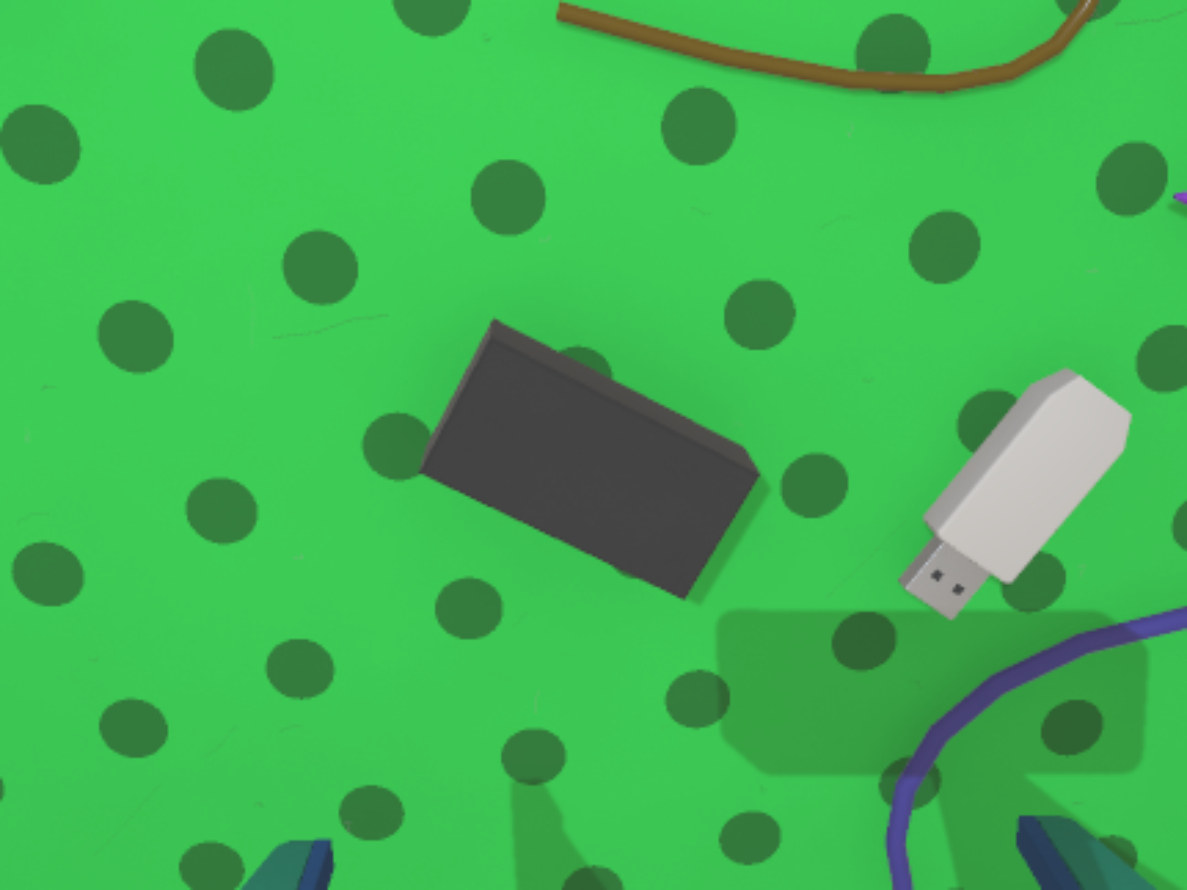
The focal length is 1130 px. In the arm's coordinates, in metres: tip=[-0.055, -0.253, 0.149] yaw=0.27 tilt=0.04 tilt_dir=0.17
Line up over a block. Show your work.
Block: at (587, 461)
Going straight down, the gripper lands at: (622, 566)
Offset right in the image ≈ -0.007 m
Offset up in the image ≈ 0.027 m
Image right, in the arm's axes = (cos(yaw), sin(yaw)) = (cos(0.27), sin(0.27)) = (0.964, 0.267)
Image up, in the arm's axes = (-sin(yaw), cos(yaw)) = (-0.267, 0.964)
Move = offset right * image right + offset up * image up = -0.007 * (0.964, 0.267) + 0.027 * (-0.267, 0.964) = (-0.014, 0.024) m
Target = tip + move = (-0.055, -0.253) + (-0.014, 0.024) = (-0.069, -0.229) m
Distance to move = sqrt((-0.014)^2 + 0.024^2) = 0.028 m
Lined up before moving (within 0.02 m)? 0.028 >= 0.02, so no
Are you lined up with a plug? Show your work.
Plug: at (1017, 489)
Going straight down, the gripper lands at: (622, 566)
Offset right in the image ≈ 0.072 m
Offset up in the image ≈ 0.016 m
Image right, in the arm's axes = (cos(yaw), sin(yaw)) = (cos(0.27), sin(0.27)) = (0.964, 0.267)
Image up, in the arm's axes = (-sin(yaw), cos(yaw)) = (-0.267, 0.964)
Move = offset right * image right + offset up * image up = 0.072 * (0.964, 0.267) + 0.016 * (-0.267, 0.964) = (0.065, 0.035) m
Target = tip + move = (-0.055, -0.253) + (0.065, 0.035) = (0.010, -0.218) m
Distance to move = sqrt(0.065^2 + 0.035^2) = 0.074 m
Lined up (within 0.02 m)? 0.074 >= 0.02, so no
